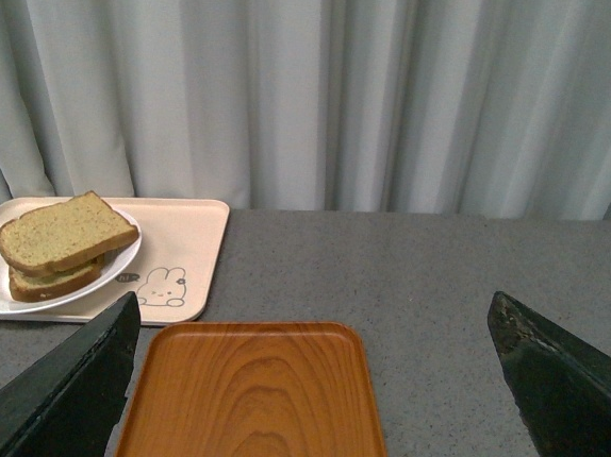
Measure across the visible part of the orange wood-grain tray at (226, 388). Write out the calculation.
Physical size ≈ 21.9 cm
Edge pixels: (135, 389), (372, 389)
Apparent size = 372 − 135 = 237 px
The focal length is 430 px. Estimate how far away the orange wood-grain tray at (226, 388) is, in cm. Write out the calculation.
Depth = focal length × physical size / apparent size = 430 × 21.9 / 237 = 39.7 cm
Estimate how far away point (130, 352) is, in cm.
9.4
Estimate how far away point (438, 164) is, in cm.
63.7
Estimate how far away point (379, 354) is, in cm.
43.3
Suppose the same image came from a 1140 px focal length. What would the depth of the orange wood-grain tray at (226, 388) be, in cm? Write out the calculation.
Depth = focal length × physical size / apparent size = 1140 × 21.9 / 237 = 105.3 cm
